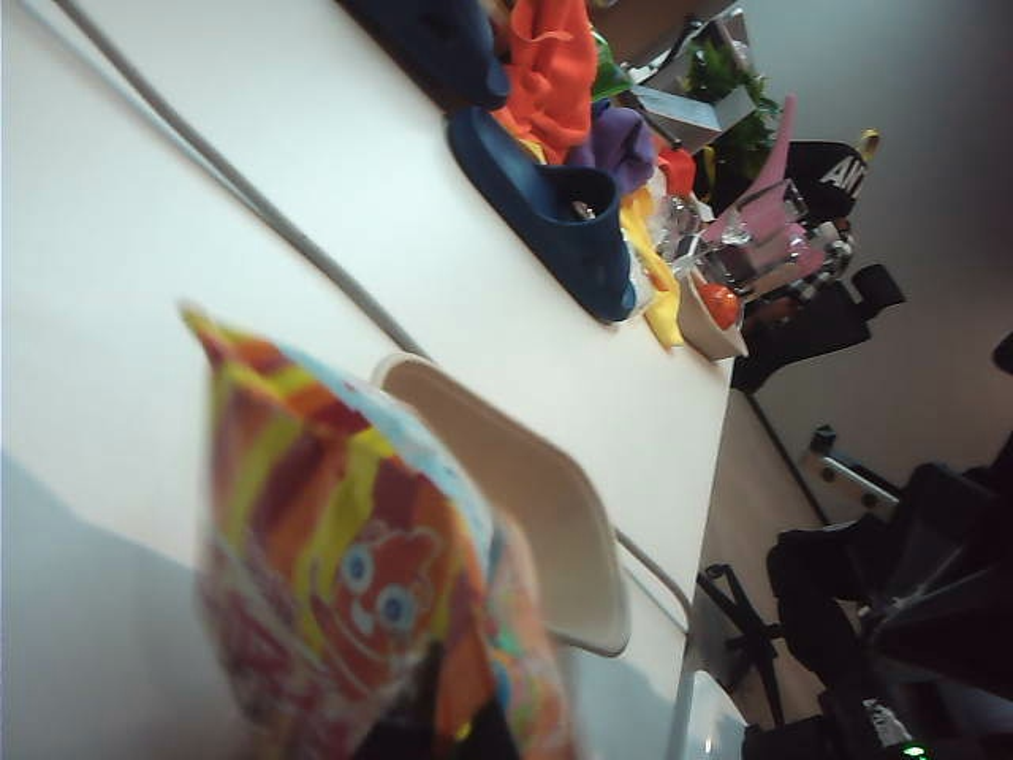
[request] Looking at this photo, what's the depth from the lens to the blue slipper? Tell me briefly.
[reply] Somewhere near 26.3 in.
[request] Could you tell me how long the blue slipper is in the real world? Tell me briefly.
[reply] I make the blue slipper about 9.1 in.
